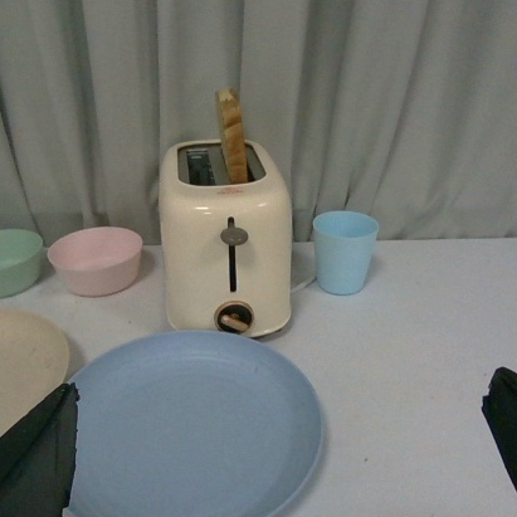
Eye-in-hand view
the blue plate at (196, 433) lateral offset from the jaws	Left 2.9 centimeters.
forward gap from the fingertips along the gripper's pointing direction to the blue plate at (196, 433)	22.0 centimeters.
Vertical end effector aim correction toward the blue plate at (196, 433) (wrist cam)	Down.
